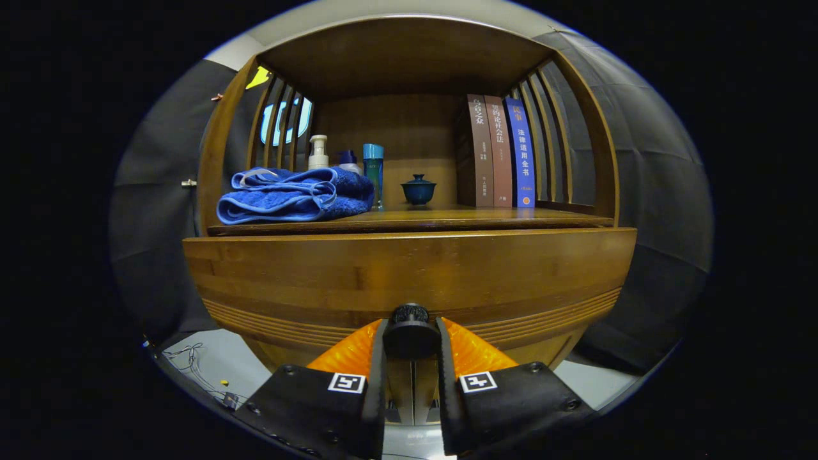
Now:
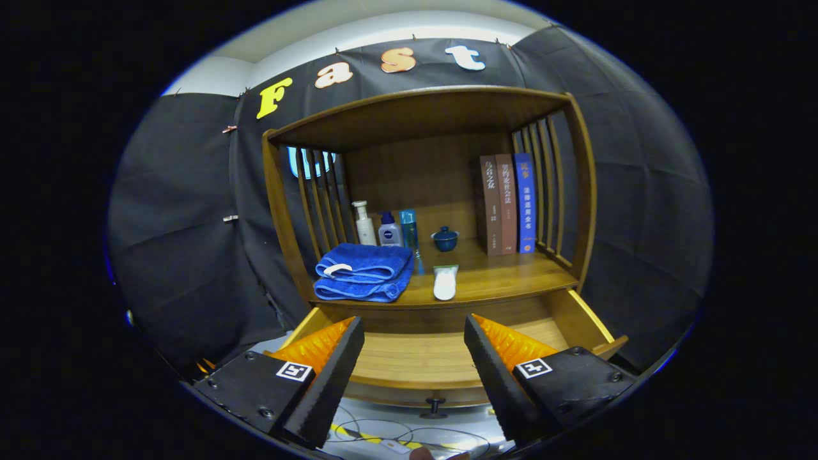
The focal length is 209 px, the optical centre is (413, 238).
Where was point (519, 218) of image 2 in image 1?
[515, 162]
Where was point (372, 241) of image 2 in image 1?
hidden
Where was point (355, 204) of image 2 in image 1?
[313, 138]
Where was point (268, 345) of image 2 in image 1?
[204, 336]
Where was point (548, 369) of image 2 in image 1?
on the gripper
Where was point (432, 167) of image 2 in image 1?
[410, 120]
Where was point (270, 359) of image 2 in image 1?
on the gripper
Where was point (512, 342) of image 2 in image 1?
on the gripper
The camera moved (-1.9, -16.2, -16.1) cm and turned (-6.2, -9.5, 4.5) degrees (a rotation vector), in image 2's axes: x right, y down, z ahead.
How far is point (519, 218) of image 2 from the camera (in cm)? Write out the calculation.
Match in image 1: (515, 162)
Lens distortion: too large to triangulate
Depth ≈ 44.0 cm
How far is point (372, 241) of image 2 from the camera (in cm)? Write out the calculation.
Match in image 1: hidden, so can't triangulate
Depth ≈ 55.0 cm
